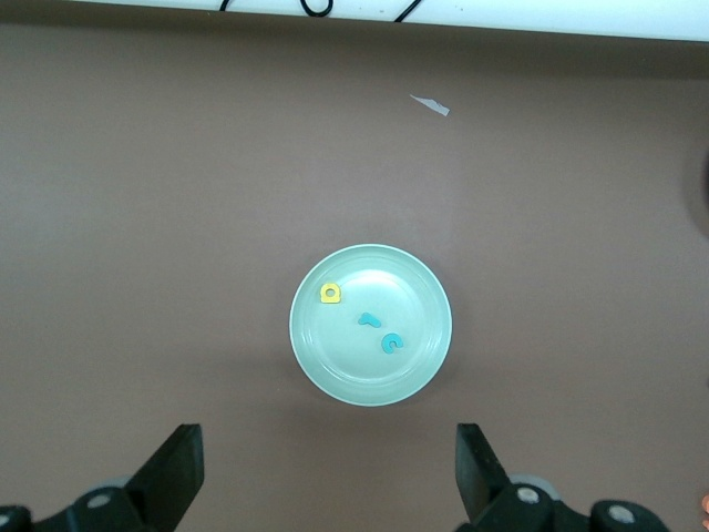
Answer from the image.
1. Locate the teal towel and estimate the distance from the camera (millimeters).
The camera can't see the teal towel from here.
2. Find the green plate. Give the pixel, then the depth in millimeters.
<370, 382>, 534 millimeters
